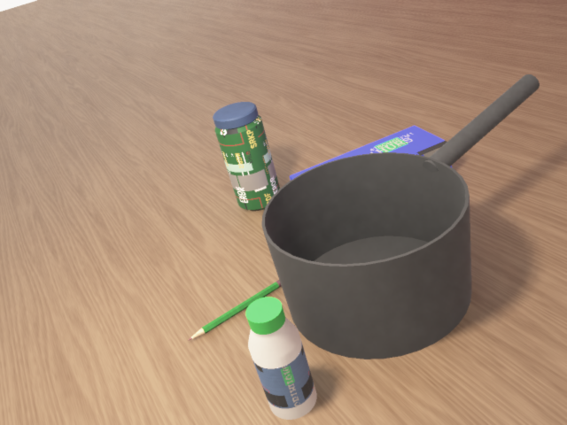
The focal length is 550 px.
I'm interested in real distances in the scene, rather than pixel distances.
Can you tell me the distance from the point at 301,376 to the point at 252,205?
1.178 feet

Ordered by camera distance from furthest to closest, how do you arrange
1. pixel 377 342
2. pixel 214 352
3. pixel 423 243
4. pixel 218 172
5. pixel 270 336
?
pixel 218 172
pixel 423 243
pixel 214 352
pixel 377 342
pixel 270 336

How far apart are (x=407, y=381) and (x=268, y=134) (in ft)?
2.058

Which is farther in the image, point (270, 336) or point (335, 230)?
point (335, 230)

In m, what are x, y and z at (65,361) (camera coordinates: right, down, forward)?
(-0.243, 0.166, 0.611)

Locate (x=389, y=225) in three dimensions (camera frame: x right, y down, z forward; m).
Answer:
(0.127, 0.015, 0.655)

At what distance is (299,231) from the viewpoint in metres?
0.626

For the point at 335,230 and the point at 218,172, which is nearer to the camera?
the point at 335,230

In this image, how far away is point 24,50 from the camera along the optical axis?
2427 millimetres

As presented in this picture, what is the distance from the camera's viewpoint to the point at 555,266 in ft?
1.847

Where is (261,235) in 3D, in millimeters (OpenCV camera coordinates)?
(-29, 31, 735)

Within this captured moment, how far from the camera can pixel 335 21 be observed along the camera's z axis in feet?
5.296

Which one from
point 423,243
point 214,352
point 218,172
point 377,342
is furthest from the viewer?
point 218,172

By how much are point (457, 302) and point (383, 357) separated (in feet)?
0.283

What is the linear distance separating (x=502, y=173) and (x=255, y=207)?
1.112ft

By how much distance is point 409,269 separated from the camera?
1.502ft

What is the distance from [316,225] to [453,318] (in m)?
0.194

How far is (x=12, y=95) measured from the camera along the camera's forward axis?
175.8cm

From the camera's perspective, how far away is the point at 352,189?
2.088 ft

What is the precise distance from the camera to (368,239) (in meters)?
0.667

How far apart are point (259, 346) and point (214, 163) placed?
1.866ft

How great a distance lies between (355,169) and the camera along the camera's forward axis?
2.047 feet

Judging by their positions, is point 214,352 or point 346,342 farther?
point 214,352
